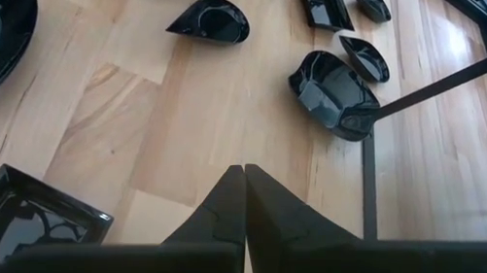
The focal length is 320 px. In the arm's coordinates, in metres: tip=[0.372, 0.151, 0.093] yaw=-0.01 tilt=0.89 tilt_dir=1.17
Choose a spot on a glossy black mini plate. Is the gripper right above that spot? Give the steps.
Glossy black mini plate: pixel (20, 215)
Going straight down, the gripper lands at: (158, 221)
Error right in the image ~ -0.075 m
Error up in the image ~ -0.004 m
Image right, in the arm's axes = (cos(yaw), sin(yaw)) = (cos(-0.01), sin(-0.01)) = (1.000, -0.010)
Image up, in the arm's axes = (-sin(yaw), cos(yaw)) = (0.010, 1.000)
Move = error right * image right + error up * image up = -0.075 * (1.000, -0.010) + (-0.004) * (0.010, 1.000) = (-0.075, -0.003) m
New position = tip + move = (0.372, 0.151) + (-0.075, -0.003) = (0.297, 0.148) m
Length of the move = sqrt((-0.075)**2 + (-0.003)**2) = 0.075 m
Lined up (within 0.02 m)? 0.075 >= 0.02, so no
